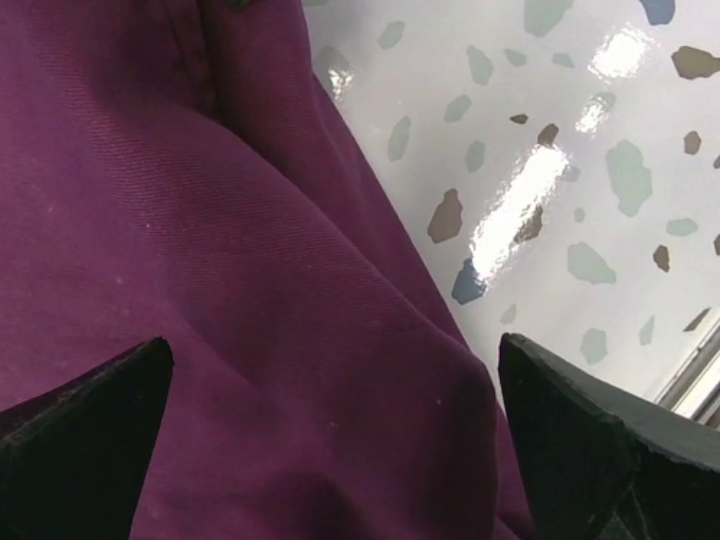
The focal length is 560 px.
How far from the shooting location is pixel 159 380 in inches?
5.50

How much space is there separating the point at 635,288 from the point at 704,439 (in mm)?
146

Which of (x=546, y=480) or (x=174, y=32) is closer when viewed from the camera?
(x=546, y=480)

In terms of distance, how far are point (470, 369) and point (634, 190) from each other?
11.0 cm

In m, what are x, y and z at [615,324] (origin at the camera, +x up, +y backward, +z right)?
(-0.021, -0.218, 0.100)

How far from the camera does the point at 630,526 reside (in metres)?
0.080

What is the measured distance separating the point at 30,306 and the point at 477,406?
5.21 inches

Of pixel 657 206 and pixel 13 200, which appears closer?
pixel 13 200

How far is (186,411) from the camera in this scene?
163 millimetres

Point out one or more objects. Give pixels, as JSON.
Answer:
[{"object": "surgical pack", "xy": [113, 190]}]

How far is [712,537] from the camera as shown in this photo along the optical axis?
6.2 cm

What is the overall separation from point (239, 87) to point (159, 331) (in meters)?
0.073

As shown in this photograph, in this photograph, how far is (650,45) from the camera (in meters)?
0.199

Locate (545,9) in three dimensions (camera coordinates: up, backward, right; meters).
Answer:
(0.094, -0.198, 0.067)

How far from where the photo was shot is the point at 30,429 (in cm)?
8.8

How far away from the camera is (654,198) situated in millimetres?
209

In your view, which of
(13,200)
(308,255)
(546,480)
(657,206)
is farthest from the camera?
(657,206)

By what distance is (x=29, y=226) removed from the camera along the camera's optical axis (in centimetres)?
16.1
